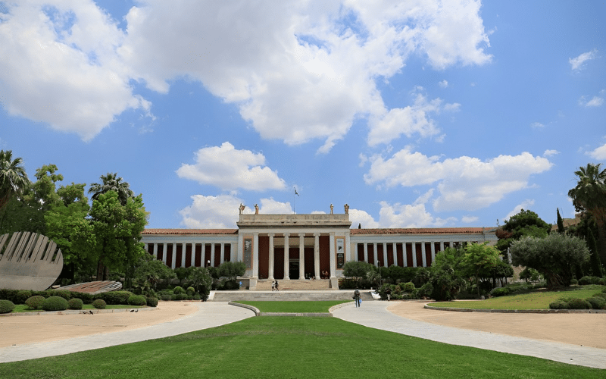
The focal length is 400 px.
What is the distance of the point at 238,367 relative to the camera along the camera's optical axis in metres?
7.01

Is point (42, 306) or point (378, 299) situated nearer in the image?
point (42, 306)

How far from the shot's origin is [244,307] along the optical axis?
101ft

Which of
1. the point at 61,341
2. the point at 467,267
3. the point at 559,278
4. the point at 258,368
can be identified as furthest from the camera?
the point at 467,267

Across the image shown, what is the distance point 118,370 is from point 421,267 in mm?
57525

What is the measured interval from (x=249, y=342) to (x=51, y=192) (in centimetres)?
4158

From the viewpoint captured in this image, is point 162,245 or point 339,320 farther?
point 162,245

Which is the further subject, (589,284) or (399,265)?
(399,265)

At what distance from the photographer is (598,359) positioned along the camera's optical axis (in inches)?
329

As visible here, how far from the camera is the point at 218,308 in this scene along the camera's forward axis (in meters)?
31.5

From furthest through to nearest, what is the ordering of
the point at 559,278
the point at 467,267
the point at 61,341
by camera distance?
1. the point at 467,267
2. the point at 559,278
3. the point at 61,341

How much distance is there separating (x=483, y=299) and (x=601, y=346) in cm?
2687

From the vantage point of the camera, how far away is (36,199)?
43.1 m

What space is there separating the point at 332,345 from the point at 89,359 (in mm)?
5463

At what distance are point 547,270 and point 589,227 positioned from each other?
17.3 m

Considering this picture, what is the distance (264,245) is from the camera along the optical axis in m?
69.1

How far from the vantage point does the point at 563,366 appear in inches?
292

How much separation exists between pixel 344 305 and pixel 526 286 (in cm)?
1822

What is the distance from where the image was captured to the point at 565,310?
21.8 meters

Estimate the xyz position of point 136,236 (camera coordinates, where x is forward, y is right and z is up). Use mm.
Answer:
(40188, -16774, -4700)

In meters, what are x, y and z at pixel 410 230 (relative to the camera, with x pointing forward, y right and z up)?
(71.75, 19.44, -7.30)

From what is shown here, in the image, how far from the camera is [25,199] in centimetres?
4203

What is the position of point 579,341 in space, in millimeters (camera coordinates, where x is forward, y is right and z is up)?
(11742, 8139, -4477)
